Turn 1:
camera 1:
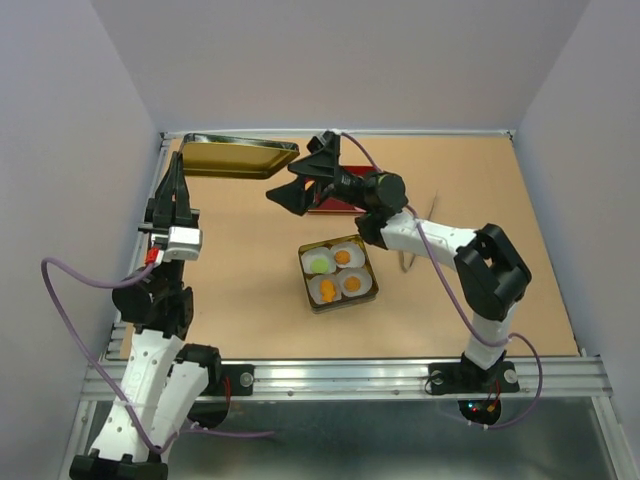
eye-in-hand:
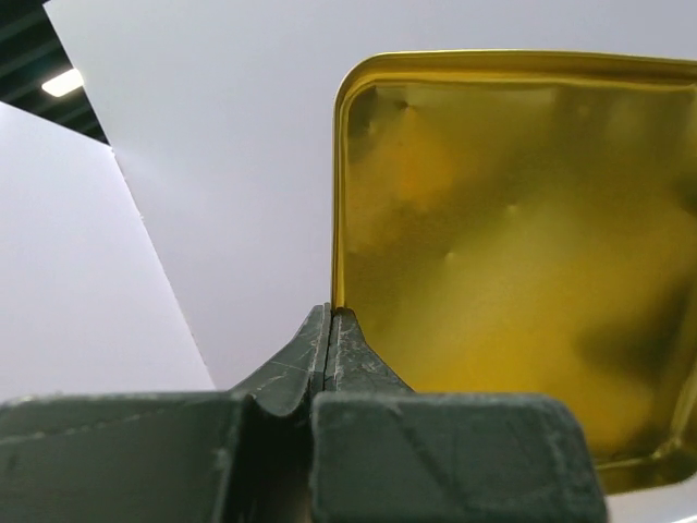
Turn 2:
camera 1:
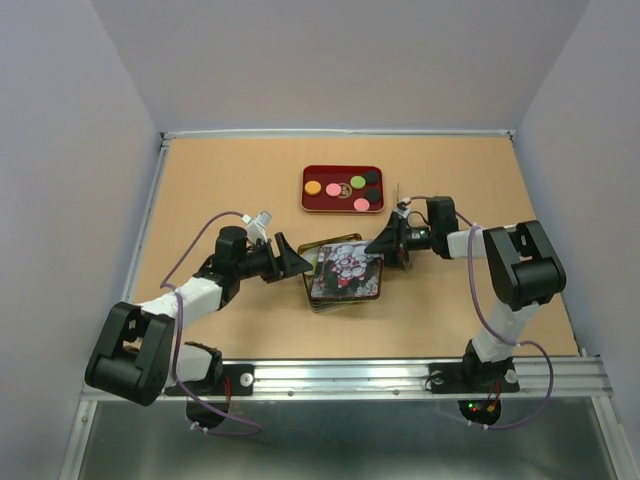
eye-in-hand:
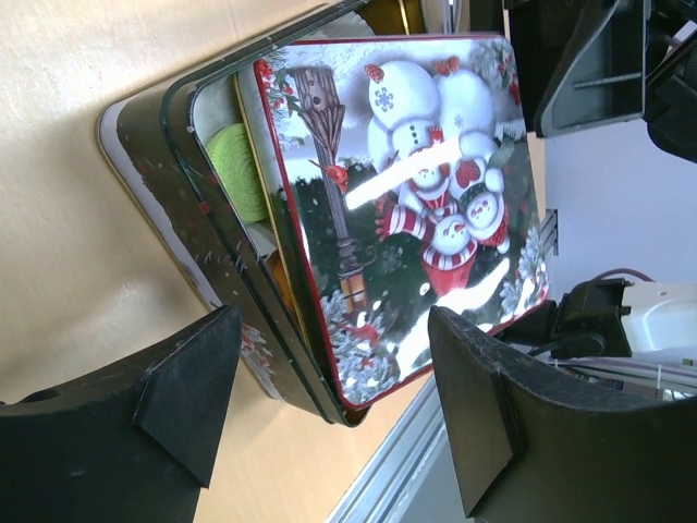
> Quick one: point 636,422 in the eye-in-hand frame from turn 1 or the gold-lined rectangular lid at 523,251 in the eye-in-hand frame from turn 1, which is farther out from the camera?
Point 636,422 in the eye-in-hand frame from turn 1
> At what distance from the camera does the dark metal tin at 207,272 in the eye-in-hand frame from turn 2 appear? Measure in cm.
~17.1 centimetres
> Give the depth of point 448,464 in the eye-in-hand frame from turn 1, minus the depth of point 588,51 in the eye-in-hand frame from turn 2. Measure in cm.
-19.8 centimetres
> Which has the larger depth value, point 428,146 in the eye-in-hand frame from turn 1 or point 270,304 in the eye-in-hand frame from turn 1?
Point 270,304 in the eye-in-hand frame from turn 1
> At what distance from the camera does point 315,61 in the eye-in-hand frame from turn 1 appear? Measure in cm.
~54.6 centimetres
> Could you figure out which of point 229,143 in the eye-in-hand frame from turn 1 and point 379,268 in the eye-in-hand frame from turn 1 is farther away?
Point 229,143 in the eye-in-hand frame from turn 1
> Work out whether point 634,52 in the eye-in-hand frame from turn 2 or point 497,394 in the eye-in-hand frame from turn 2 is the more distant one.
Point 634,52 in the eye-in-hand frame from turn 2
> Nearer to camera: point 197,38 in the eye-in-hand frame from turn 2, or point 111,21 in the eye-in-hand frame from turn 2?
Point 111,21 in the eye-in-hand frame from turn 2
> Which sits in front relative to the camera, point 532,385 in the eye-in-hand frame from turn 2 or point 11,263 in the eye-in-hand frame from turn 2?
Point 532,385 in the eye-in-hand frame from turn 2
